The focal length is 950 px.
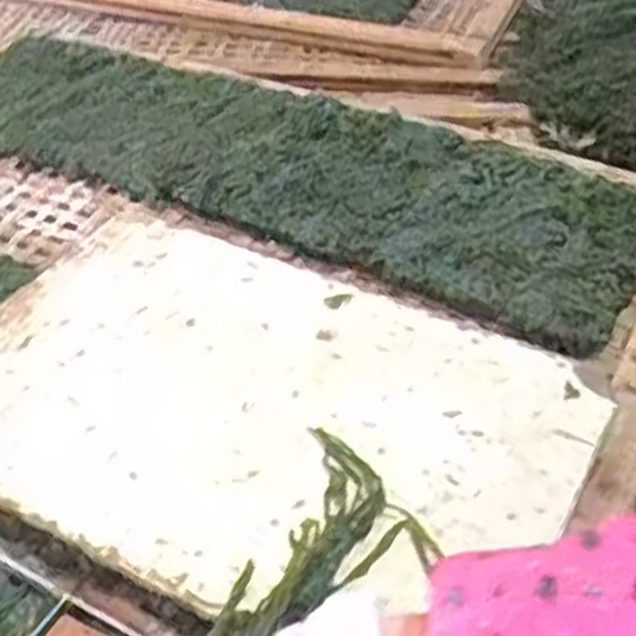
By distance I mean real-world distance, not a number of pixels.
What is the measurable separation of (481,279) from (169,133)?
31.7 cm

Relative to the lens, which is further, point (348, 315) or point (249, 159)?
point (249, 159)

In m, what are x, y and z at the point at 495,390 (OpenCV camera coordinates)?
(0.108, 0.044, 0.591)

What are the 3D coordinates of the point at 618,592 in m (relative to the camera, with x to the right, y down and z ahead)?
(0.089, 0.082, 0.292)

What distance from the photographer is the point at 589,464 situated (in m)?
0.548

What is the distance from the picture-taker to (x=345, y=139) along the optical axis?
852 mm

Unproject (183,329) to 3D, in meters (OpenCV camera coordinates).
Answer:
(-0.089, 0.007, 0.627)

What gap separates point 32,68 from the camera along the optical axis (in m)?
0.949

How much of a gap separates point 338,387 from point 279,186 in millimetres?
237

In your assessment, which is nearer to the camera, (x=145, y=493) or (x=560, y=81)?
(x=145, y=493)

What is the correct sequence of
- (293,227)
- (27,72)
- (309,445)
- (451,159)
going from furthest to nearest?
(27,72) → (451,159) → (293,227) → (309,445)

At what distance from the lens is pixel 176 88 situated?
92.1cm

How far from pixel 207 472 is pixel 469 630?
0.263 metres

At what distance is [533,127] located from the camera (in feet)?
3.256

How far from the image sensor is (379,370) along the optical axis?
60.0cm

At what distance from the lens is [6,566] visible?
48.6cm

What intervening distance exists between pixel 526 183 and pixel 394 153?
115mm

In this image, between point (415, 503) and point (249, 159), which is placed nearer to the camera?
point (415, 503)

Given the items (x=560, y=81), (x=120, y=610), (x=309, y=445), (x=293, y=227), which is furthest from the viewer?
(x=560, y=81)

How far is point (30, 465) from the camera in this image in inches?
20.92

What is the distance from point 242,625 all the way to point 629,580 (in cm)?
22.1

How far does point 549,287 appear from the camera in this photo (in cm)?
68.5

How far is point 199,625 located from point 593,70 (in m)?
0.789
